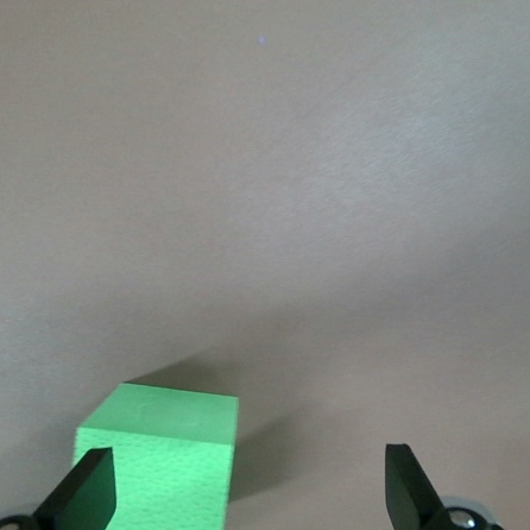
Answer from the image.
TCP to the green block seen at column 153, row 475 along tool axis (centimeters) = 1.2
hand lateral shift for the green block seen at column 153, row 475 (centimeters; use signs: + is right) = -3.8
